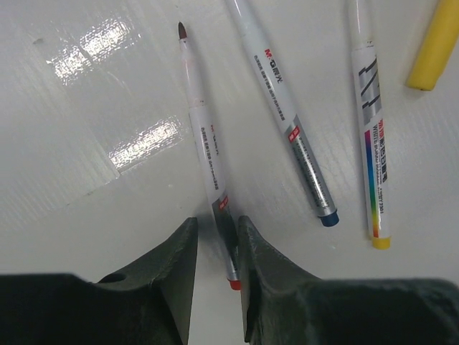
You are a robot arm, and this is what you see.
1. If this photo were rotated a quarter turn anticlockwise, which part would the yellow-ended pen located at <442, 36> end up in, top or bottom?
Top.
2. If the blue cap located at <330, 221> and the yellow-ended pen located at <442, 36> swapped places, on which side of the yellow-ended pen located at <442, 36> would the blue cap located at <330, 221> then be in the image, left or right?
Right.
